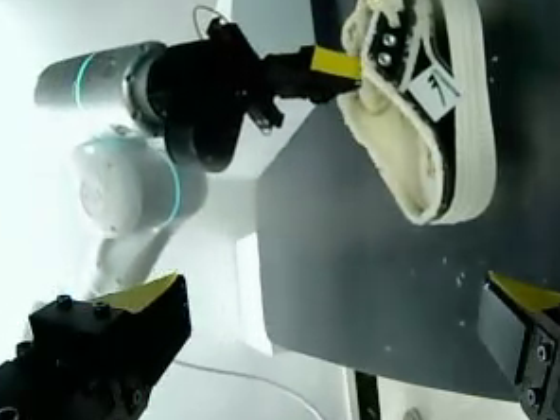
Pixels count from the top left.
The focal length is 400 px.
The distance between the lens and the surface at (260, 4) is 580 millimeters.
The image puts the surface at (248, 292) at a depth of 1618 millimeters.
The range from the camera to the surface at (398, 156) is 310 millimeters.
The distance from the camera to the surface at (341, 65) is 281 millimeters.
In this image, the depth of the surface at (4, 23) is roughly 1564 millimeters.
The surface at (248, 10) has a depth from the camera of 570 millimeters.
